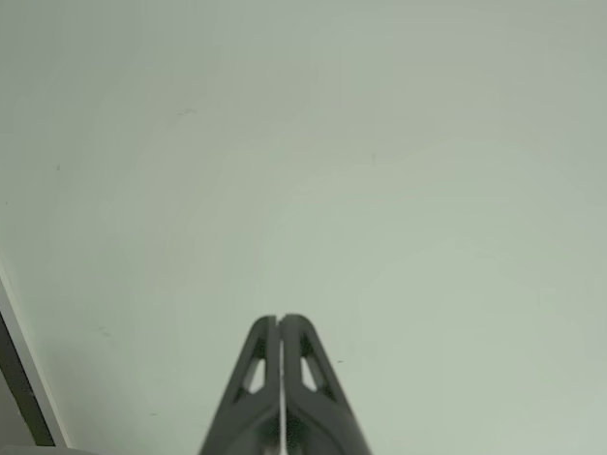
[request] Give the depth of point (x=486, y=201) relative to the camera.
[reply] 26.7 inches
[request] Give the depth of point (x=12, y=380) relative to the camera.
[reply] 31.5 inches
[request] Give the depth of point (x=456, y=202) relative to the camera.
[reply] 26.7 inches
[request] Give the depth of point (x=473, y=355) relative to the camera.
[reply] 31.8 inches
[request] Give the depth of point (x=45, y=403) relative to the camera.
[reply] 32.5 inches
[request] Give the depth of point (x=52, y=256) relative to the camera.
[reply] 27.3 inches
